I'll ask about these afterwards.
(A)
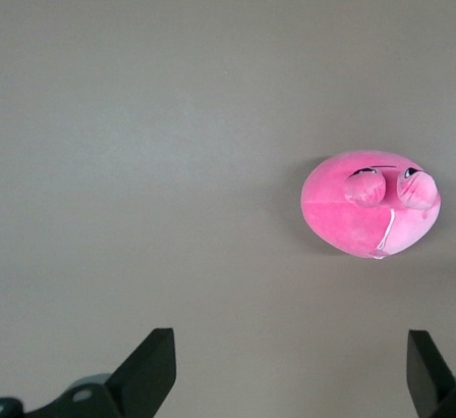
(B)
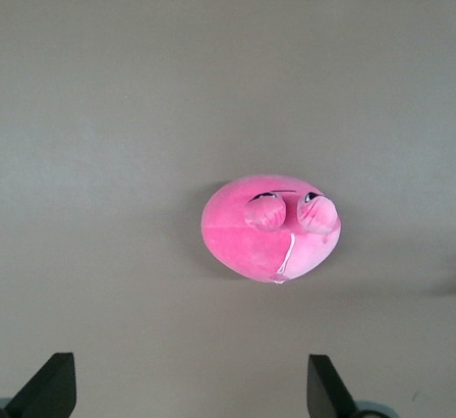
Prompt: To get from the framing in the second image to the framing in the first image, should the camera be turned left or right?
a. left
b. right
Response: a

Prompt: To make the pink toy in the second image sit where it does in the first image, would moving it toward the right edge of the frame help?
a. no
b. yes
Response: b

